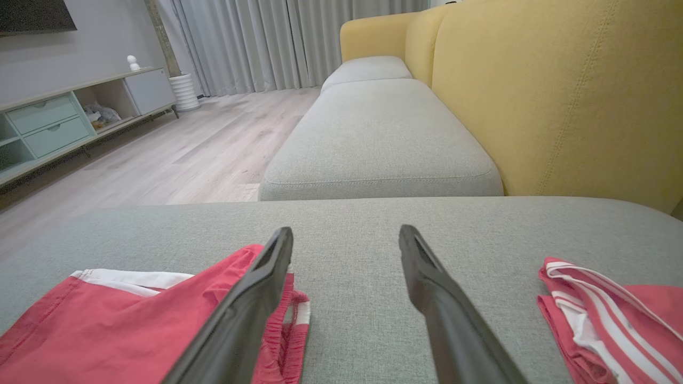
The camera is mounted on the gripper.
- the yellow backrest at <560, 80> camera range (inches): 16.4
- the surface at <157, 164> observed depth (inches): 66.9
